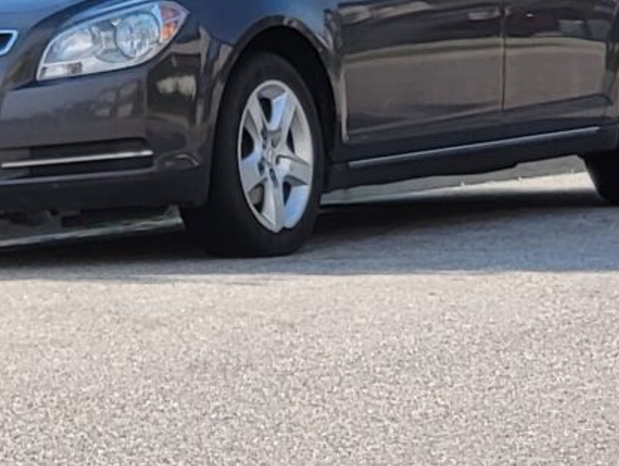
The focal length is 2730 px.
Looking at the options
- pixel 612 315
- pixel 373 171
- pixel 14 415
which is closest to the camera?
pixel 14 415

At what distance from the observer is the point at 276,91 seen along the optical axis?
373 inches

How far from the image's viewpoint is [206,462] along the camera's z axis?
6.12 m

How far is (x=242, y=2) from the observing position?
934 centimetres

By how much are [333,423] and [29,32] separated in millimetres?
2835

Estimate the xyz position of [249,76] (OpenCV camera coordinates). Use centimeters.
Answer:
(-20, -53, 935)

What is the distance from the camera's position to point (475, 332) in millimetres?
7792

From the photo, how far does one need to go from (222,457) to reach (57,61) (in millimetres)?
3079

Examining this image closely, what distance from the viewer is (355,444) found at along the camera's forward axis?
249 inches

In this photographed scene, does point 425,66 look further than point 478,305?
Yes

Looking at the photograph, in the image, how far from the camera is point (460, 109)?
10.4 meters

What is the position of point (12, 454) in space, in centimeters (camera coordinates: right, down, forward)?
(-67, 50, 618)

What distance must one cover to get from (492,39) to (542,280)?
1980 millimetres

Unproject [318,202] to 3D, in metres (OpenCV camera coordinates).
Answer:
(0.03, -0.11, 9.76)

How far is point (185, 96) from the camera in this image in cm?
911

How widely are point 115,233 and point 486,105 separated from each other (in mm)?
1612

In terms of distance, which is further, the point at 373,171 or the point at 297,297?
the point at 373,171

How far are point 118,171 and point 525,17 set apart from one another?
7.56 feet

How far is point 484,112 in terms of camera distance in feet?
34.7

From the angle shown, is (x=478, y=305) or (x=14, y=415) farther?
(x=478, y=305)

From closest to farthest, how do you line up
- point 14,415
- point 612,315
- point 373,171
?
point 14,415, point 612,315, point 373,171

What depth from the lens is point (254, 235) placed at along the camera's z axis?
939 centimetres

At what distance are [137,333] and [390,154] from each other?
102 inches
